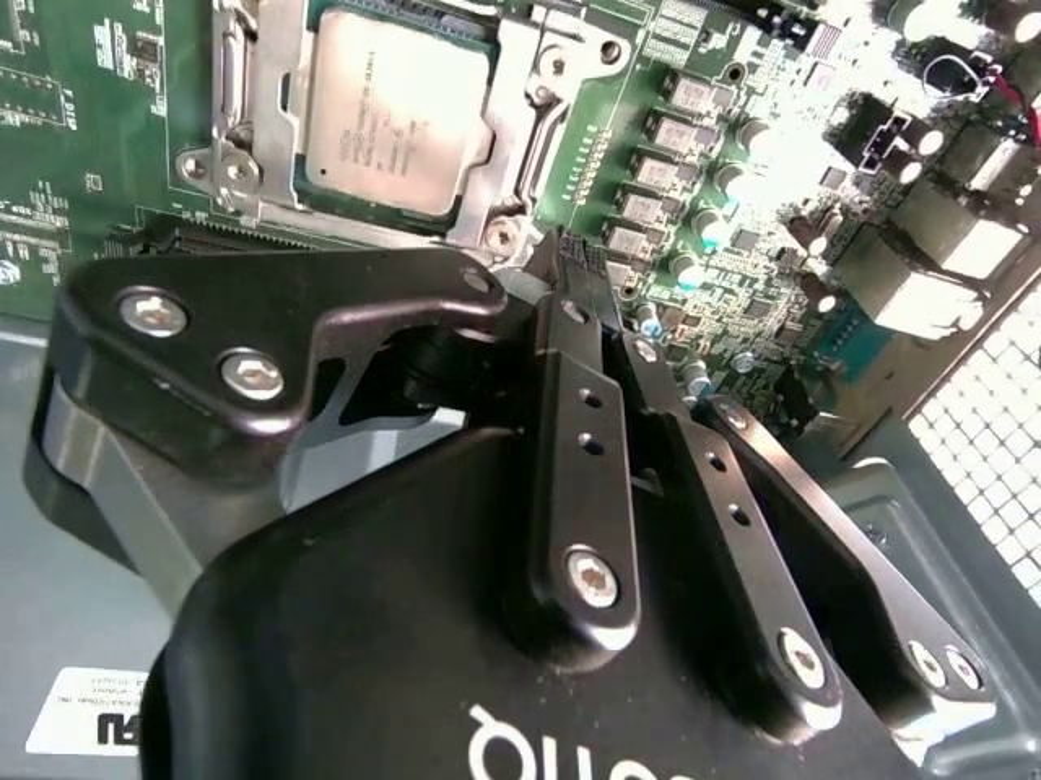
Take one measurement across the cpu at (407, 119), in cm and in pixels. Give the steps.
Real span ≈ 4.1 cm
Edge pixels: (313, 94), (481, 139)
Apparent span = √((481 - 313)² + (139 - 94)²) = 174 px
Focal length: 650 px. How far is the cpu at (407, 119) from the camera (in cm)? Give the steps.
Depth = focal length · real span / apparent span = 650 · 4.1 / 174 = 15.3 cm
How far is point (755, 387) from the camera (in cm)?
23.5
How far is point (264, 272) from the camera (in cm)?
9.0
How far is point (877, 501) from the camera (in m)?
0.187
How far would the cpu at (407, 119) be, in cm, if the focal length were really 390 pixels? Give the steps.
Depth = focal length · real span / apparent span = 390 · 4.1 / 174 = 9.2 cm
